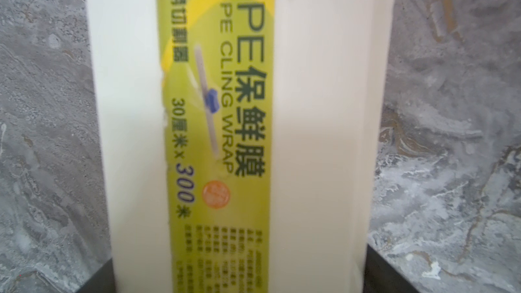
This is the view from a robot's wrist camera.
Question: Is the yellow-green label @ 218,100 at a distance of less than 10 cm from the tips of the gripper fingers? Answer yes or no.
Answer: yes

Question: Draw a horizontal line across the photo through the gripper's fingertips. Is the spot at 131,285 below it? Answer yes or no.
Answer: yes

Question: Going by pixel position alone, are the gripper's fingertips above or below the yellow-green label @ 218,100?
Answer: below

